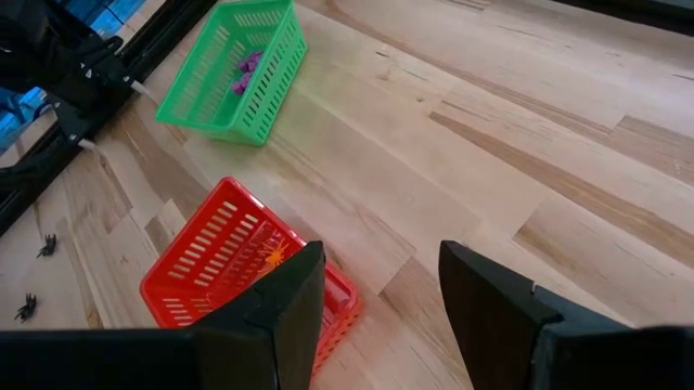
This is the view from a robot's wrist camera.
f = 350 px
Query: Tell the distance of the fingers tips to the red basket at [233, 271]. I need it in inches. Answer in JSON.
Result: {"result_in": 9.2}
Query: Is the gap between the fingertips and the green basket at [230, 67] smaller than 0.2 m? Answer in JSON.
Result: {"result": false}
